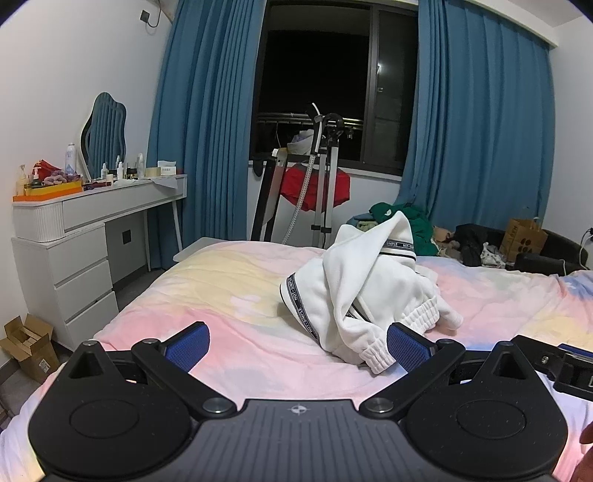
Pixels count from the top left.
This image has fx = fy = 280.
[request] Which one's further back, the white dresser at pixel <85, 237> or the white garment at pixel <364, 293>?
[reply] The white dresser
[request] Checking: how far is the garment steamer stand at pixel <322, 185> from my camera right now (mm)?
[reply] 1507mm
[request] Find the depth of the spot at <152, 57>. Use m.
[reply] 1.515m
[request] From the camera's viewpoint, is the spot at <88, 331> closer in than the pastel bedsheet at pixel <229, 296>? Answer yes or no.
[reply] No
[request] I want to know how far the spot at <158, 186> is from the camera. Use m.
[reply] 1.556m
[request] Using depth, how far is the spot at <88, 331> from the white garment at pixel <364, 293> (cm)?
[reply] 129.1cm
